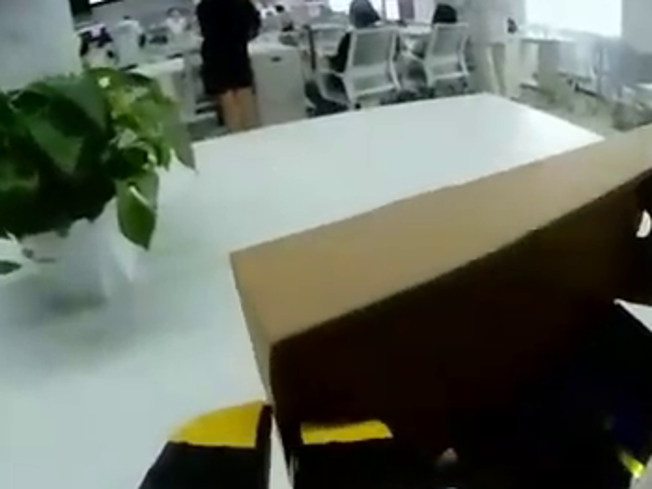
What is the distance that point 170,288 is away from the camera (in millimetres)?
477

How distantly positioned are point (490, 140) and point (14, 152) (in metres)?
0.881

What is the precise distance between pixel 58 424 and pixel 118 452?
0.081 m

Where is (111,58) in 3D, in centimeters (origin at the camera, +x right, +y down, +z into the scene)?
(-283.6, -250.2, 430.7)

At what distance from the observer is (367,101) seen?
2787 millimetres

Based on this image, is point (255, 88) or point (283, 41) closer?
point (255, 88)

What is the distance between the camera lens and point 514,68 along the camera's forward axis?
12.149 ft

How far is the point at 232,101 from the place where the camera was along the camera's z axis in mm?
2619

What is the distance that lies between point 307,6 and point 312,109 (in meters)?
0.972

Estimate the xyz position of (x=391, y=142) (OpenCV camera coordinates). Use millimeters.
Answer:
(148, -223, 849)

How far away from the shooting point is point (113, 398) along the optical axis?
331 mm

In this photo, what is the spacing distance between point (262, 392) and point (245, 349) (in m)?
0.059

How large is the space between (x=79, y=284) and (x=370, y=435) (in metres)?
0.479

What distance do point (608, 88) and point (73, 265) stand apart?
496.5 centimetres

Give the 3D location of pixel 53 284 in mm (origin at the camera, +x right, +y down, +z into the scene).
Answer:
(-363, 59, 438)

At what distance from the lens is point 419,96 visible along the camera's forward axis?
316.9 cm

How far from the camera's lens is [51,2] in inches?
131.77

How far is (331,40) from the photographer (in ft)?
9.976

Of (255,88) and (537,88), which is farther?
(537,88)

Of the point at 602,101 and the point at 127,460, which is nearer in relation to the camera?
the point at 127,460

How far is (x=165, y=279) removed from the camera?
19.36 inches

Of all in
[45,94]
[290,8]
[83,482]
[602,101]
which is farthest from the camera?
[602,101]

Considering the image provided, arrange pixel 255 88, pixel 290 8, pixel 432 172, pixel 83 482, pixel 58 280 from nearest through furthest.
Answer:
pixel 83 482
pixel 58 280
pixel 432 172
pixel 255 88
pixel 290 8
